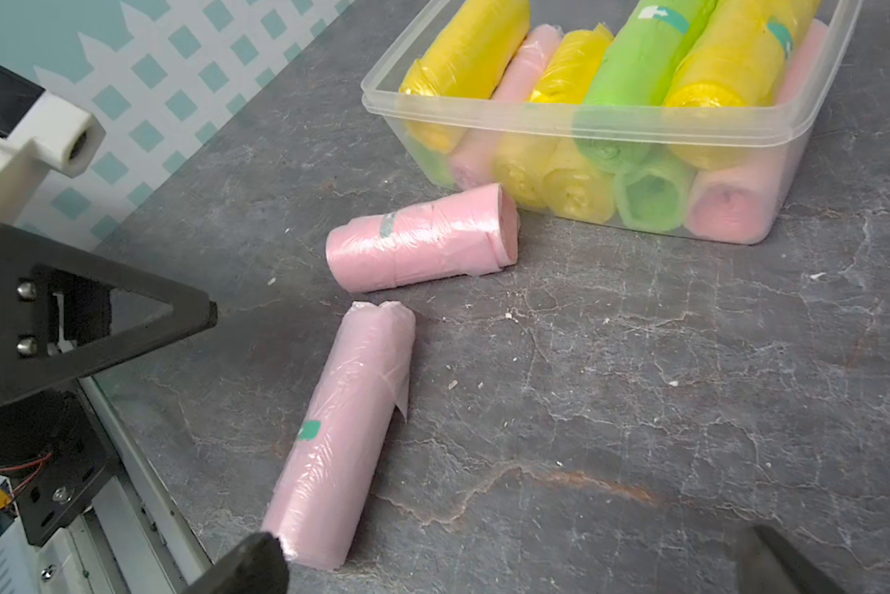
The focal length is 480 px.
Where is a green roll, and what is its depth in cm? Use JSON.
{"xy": [650, 189], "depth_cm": 27.6}
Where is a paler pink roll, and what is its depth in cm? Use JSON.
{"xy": [319, 499], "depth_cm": 24.3}
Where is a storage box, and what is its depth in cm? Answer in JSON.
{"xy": [740, 141], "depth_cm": 21.3}
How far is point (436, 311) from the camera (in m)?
0.341
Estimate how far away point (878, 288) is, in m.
0.245
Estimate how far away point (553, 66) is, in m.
0.364
